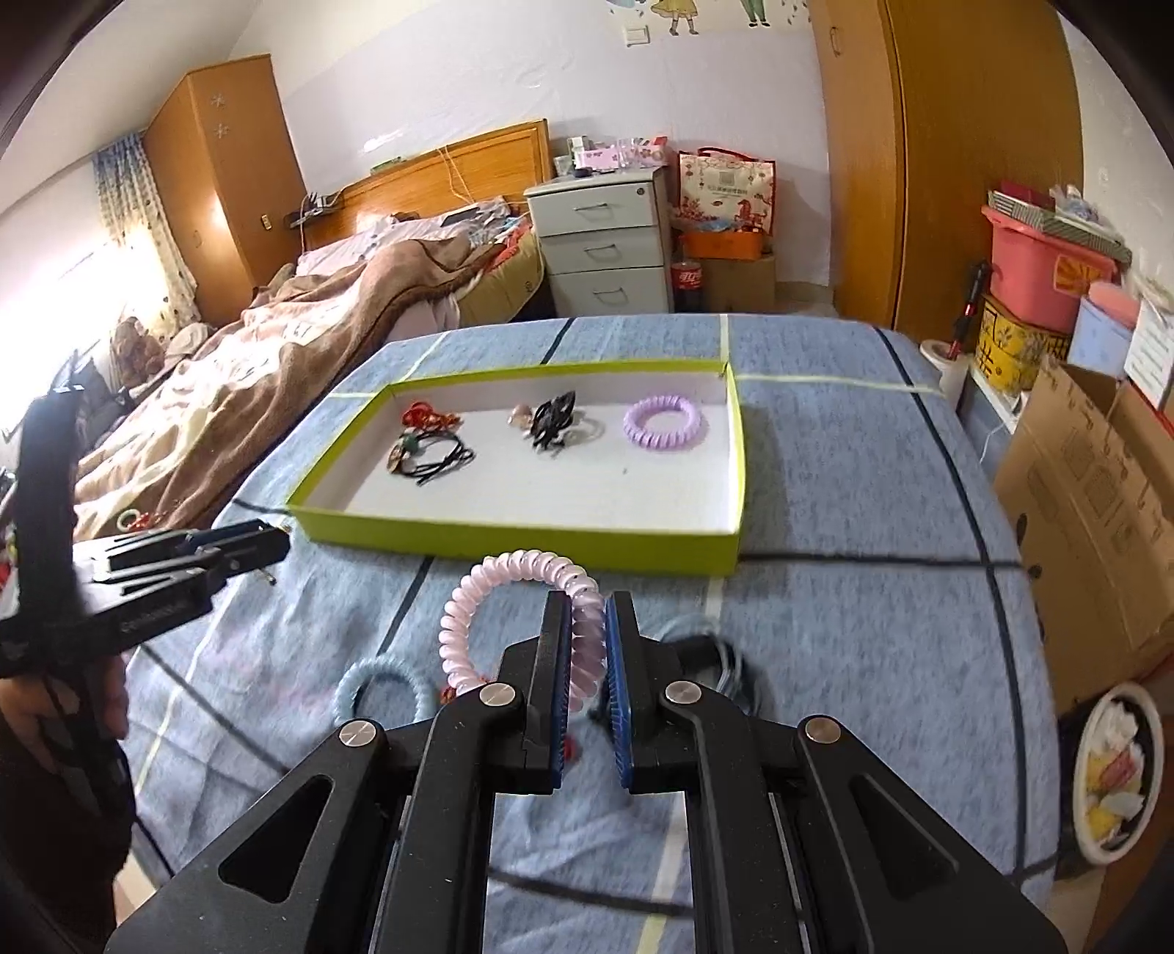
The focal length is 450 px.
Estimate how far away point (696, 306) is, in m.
1.46
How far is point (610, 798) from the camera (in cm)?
14.2
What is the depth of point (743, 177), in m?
1.19
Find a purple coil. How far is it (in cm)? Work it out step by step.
Pixel: (666, 402)
Edges: (624, 422), (701, 422)
Span in pixels = 701 - 624 = 77 px
Real span ~ 5.0 cm
Distance from the camera = focal length * real span / span in pixels = 450 * 5.0 / 77 = 29.2 cm
